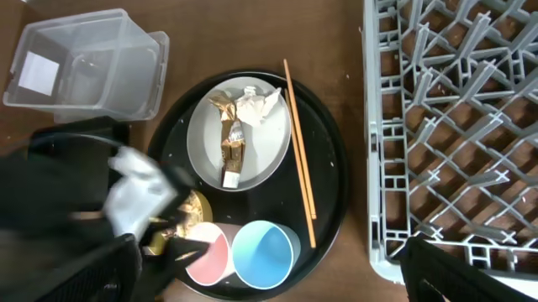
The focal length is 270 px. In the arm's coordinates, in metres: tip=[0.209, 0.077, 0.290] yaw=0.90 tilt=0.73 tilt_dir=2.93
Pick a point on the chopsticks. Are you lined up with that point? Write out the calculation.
Chopsticks: at (299, 151)
Spot straight below the gripper: (350, 220)
Error right in the picture ≈ -0.066 m
Error up in the picture ≈ 0.099 m
Picture right, in the arm's axes = (cos(yaw), sin(yaw)) = (cos(0.90), sin(0.90)) = (0.622, 0.783)
Picture up, in the arm's axes = (-sin(yaw), cos(yaw)) = (-0.783, 0.622)
Move = error right * picture right + error up * picture up = -0.066 * (0.622, 0.783) + 0.099 * (-0.783, 0.622) = (-0.119, 0.010) m
Goal = tip + move = (0.209, 0.077) + (-0.119, 0.010) = (0.090, 0.087) m
Length of the move = sqrt((-0.119)^2 + 0.010^2) = 0.119 m
Lined up (within 0.02 m)? 0.119 >= 0.02, so no
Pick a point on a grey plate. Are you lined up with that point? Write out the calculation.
Grey plate: at (262, 149)
Spot straight below the gripper: (350, 220)
Error right in the picture ≈ -0.129 m
Error up in the picture ≈ 0.108 m
Picture right, in the arm's axes = (cos(yaw), sin(yaw)) = (cos(0.90), sin(0.90)) = (0.622, 0.783)
Picture up, in the arm's axes = (-sin(yaw), cos(yaw)) = (-0.783, 0.622)
Move = error right * picture right + error up * picture up = -0.129 * (0.622, 0.783) + 0.108 * (-0.783, 0.622) = (-0.165, -0.034) m
Goal = tip + move = (0.209, 0.077) + (-0.165, -0.034) = (0.044, 0.043) m
Length of the move = sqrt((-0.165)^2 + (-0.034)^2) = 0.168 m
Lined up (within 0.02 m)? 0.168 >= 0.02, so no
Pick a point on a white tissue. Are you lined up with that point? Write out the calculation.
White tissue: at (251, 106)
Spot straight below the gripper: (350, 220)
Error right in the picture ≈ -0.131 m
Error up in the picture ≈ 0.168 m
Picture right, in the arm's axes = (cos(yaw), sin(yaw)) = (cos(0.90), sin(0.90)) = (0.622, 0.783)
Picture up, in the arm's axes = (-sin(yaw), cos(yaw)) = (-0.783, 0.622)
Move = error right * picture right + error up * picture up = -0.131 * (0.622, 0.783) + 0.168 * (-0.783, 0.622) = (-0.213, 0.002) m
Goal = tip + move = (0.209, 0.077) + (-0.213, 0.002) = (-0.004, 0.079) m
Length of the move = sqrt((-0.213)^2 + 0.002^2) = 0.213 m
Lined up (within 0.02 m)? 0.213 >= 0.02, so no
